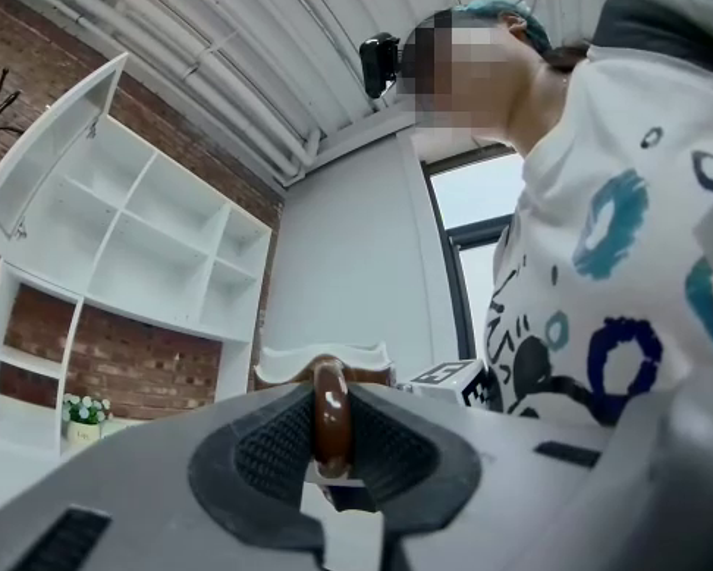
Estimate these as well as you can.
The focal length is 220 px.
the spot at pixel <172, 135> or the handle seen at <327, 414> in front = the handle seen at <327, 414>
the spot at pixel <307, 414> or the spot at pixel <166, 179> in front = the spot at pixel <307, 414>
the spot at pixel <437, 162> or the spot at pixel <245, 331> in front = the spot at pixel <245, 331>
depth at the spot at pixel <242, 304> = 106 cm
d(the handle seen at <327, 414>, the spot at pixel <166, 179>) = 121 cm
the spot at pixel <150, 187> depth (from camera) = 75 cm
